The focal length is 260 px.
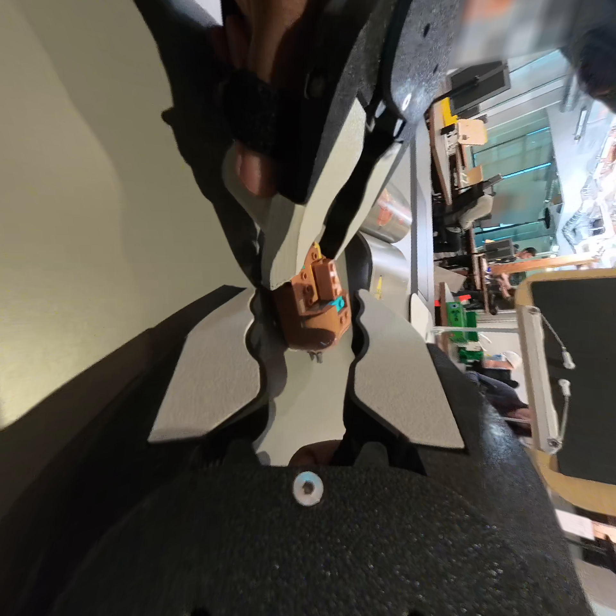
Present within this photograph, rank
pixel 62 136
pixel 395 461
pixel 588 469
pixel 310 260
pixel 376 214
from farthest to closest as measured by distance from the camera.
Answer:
pixel 588 469 → pixel 376 214 → pixel 310 260 → pixel 62 136 → pixel 395 461

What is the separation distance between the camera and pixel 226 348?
88 mm

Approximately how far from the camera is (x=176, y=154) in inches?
4.69

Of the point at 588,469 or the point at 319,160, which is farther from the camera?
the point at 588,469

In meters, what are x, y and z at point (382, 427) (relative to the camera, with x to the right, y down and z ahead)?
(0.019, 0.031, 0.066)

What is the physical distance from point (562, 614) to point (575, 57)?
0.15 meters

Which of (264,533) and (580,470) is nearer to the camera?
(264,533)

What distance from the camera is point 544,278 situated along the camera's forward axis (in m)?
0.43

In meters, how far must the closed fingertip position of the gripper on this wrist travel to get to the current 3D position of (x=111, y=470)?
0.11

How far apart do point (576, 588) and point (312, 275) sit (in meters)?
0.14

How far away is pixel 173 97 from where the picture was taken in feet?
0.39

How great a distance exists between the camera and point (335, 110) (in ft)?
0.28

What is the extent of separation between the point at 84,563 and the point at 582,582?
6372 millimetres

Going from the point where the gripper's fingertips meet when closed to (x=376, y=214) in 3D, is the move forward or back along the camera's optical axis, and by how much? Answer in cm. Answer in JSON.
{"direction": "forward", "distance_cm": 10.4}

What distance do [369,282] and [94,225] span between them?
0.20 m

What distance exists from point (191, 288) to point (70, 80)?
0.266 feet

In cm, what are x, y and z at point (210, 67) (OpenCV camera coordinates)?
(-5.2, -12.9, 13.9)

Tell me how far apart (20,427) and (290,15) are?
0.486 feet

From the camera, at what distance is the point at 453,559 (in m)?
0.04

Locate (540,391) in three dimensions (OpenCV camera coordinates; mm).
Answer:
(339, 122, 377)

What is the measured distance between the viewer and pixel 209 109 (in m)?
0.14

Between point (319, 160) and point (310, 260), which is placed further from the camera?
point (310, 260)

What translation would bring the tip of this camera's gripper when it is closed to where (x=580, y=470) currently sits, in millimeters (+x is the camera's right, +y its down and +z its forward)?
(366, 226, 202)

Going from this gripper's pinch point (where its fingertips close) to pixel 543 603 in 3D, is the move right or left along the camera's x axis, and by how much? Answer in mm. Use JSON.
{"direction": "right", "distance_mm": 35}

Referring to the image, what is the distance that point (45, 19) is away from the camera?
8.6 centimetres

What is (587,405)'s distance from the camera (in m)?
0.36

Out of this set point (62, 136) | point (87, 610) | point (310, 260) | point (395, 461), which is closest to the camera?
point (87, 610)
